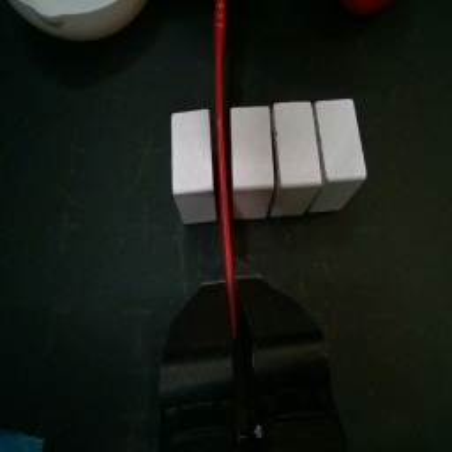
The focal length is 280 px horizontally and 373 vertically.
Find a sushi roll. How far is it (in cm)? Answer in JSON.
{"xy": [271, 159], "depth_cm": 13.9}
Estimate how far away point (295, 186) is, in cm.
13.7
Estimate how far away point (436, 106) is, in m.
0.189
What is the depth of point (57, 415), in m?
0.147
